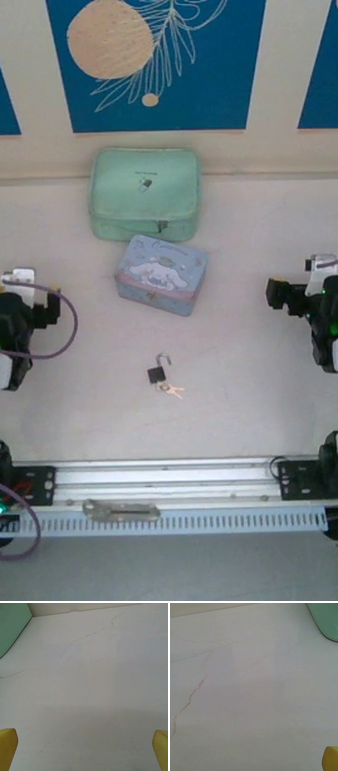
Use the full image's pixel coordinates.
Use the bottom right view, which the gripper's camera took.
sensor-to-spot at pixel <307, 633> distance - 11.3 inches
nearest to cam (the spot at pixel <216, 657>|the spot at pixel <204, 711>) - the spot at pixel <204, 711>
the spot at pixel <281, 700> camera distance - 7.8 inches
estimated 3D distance, the spot at pixel <267, 622> to the spot at pixel <178, 616> - 9.8 inches
the spot at pixel <267, 622> camera distance - 12.7 inches
